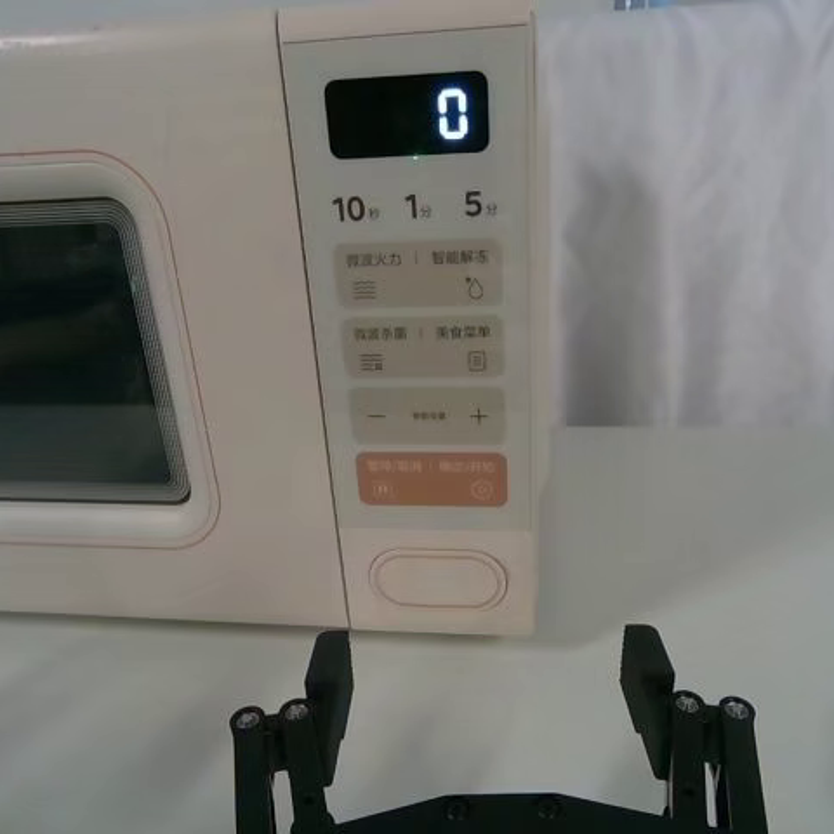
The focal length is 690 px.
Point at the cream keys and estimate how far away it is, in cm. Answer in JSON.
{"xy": [421, 332], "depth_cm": 24.5}
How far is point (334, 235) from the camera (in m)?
0.236
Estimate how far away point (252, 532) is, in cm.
28.7
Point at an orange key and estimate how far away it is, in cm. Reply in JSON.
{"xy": [433, 480], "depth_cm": 26.7}
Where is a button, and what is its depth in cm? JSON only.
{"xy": [440, 581], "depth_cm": 28.5}
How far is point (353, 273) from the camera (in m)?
0.240
